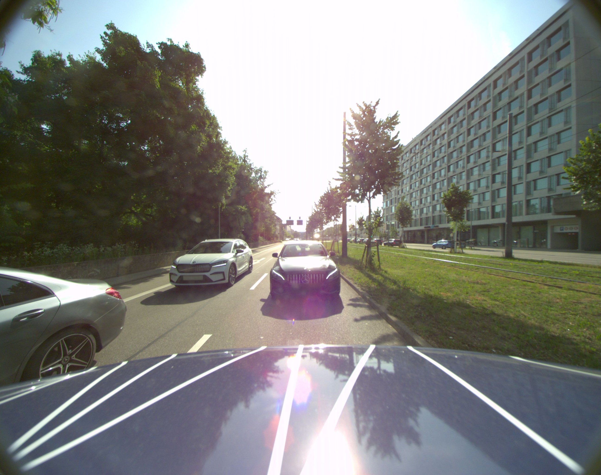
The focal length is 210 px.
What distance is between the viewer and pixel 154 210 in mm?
24221

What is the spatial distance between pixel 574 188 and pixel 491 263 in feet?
16.3

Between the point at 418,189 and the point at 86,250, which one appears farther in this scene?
the point at 418,189

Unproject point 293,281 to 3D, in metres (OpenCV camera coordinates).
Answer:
(-0.18, 0.95, 4.86)

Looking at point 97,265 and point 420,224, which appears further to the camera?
point 420,224

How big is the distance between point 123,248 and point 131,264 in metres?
1.95

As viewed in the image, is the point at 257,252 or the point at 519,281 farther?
the point at 257,252

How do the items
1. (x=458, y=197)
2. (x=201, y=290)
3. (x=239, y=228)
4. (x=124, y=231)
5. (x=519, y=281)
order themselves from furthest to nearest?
(x=239, y=228), (x=458, y=197), (x=124, y=231), (x=519, y=281), (x=201, y=290)

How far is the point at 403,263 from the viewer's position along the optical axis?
12.4m

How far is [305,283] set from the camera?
4.86m

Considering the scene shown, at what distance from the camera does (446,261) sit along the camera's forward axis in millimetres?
12985

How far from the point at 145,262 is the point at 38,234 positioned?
3.47 meters

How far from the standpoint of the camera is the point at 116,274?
28.1ft

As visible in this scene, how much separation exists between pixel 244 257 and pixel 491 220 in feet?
156

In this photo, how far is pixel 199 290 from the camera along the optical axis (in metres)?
7.07

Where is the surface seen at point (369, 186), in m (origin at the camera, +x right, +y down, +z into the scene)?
(2.79, -2.16, 8.62)

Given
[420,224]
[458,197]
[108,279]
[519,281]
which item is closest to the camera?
[519,281]

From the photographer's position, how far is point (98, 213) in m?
10.2

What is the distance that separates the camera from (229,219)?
945 inches

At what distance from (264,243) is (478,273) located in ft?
124

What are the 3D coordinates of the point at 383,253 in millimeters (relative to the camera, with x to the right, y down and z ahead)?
(7335, 1257, 18957)

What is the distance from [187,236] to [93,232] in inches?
309

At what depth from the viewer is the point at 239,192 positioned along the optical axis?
25030 millimetres
